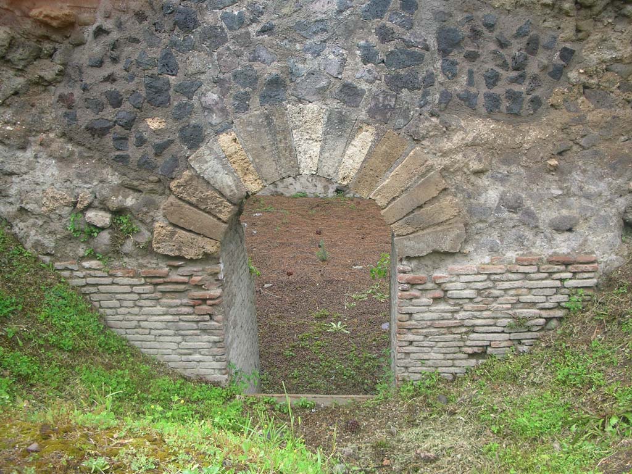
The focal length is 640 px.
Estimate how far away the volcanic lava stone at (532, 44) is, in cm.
452.8
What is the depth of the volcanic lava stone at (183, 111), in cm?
475.7
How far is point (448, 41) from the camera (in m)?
4.476
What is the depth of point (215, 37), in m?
4.569
